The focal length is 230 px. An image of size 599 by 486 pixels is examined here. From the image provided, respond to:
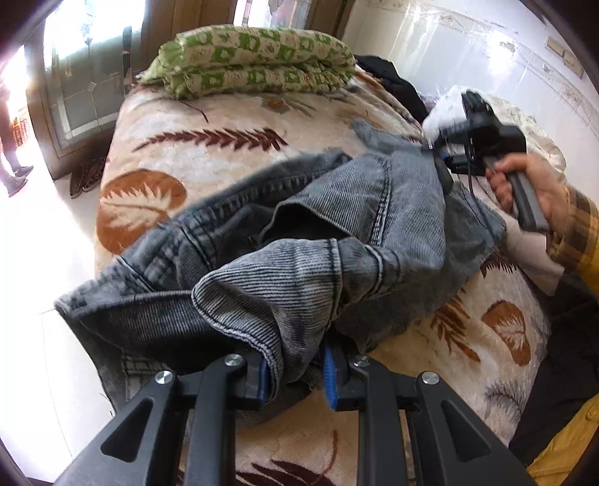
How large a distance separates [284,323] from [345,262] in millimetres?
35

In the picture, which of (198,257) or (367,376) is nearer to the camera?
(367,376)

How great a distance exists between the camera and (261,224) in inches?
6.65

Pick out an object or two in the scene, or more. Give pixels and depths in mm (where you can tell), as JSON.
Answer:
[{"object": "green pillow", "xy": [251, 62], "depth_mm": 323}, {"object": "bed blanket", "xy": [209, 150], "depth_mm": 253}, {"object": "pants", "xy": [310, 239]}]

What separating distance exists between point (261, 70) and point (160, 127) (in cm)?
24.8

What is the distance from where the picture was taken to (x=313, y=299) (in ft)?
0.29

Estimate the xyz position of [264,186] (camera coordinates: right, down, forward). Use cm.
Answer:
(-2.6, -5.8, 18.3)

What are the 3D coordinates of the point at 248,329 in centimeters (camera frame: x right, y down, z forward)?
(-2.0, 3.0, 9.1)

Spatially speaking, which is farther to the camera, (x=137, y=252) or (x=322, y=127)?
(x=322, y=127)

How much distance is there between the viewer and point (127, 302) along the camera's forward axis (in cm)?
9.8

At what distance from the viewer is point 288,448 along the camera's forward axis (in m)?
0.12

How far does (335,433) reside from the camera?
126 mm

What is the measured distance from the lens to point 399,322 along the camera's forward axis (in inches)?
6.72

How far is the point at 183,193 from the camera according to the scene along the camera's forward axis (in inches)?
8.18

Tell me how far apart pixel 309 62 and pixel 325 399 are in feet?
2.06

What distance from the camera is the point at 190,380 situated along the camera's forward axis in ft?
0.22

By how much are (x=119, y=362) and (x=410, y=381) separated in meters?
0.16
